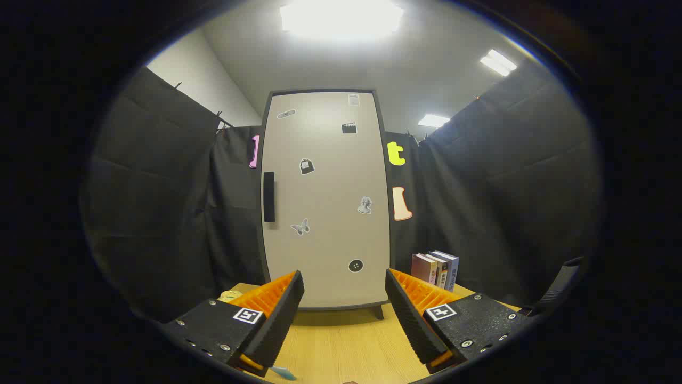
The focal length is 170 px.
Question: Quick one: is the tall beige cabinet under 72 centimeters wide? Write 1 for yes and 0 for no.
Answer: 1

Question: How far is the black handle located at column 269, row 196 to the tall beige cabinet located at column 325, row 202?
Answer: About 13.4 centimeters

